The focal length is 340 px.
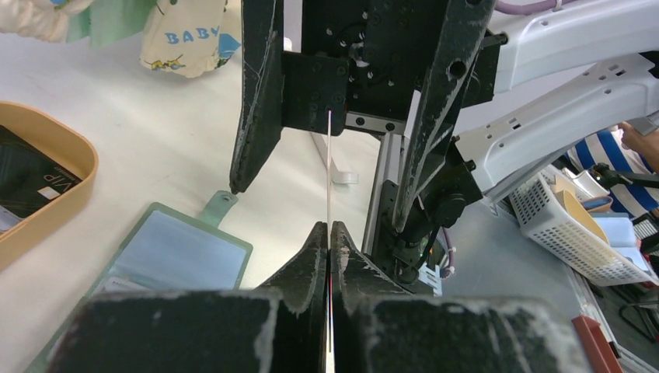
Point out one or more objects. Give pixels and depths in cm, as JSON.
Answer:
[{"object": "card holder", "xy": [175, 257], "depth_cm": 28.7}]

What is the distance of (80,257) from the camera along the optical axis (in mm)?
255

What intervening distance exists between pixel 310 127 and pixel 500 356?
0.20 meters

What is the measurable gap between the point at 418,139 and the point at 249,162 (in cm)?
8.3

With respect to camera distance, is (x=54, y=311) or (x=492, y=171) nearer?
(x=54, y=311)

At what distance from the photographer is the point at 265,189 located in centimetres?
40.9

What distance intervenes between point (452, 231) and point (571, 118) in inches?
11.31

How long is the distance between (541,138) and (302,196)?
0.931 feet

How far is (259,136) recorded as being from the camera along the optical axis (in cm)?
17.5

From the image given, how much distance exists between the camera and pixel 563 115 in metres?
0.35

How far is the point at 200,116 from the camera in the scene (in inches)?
16.97

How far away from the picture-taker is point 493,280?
0.56 m

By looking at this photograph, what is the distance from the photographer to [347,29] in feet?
0.63

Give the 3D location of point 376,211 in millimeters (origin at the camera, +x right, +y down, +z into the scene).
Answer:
(62, 36, 499)

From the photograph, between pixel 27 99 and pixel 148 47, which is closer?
pixel 27 99

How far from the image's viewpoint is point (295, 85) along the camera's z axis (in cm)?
20.8

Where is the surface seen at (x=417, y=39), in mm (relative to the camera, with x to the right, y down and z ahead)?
(45, -81, 182)

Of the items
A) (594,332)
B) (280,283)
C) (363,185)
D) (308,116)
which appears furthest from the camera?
(594,332)
